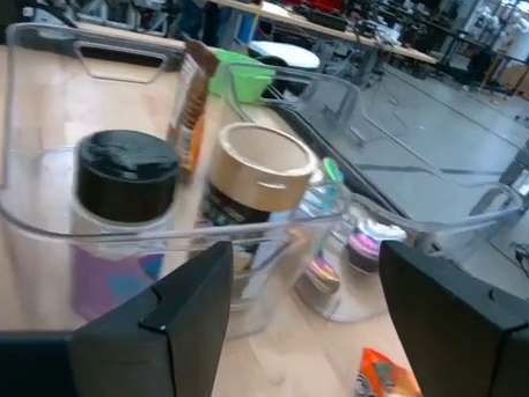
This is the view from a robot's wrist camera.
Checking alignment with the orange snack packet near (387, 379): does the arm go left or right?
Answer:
Right, as far as I can tell.
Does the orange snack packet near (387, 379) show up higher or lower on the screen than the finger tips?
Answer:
The orange snack packet near (387, 379) is lower in the picture.
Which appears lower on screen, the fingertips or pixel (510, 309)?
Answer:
In the picture, pixel (510, 309) appears lower than the fingertips.
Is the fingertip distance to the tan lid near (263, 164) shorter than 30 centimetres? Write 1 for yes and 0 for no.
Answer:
1
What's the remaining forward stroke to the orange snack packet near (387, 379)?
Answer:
The orange snack packet near (387, 379): 8.2 centimetres.
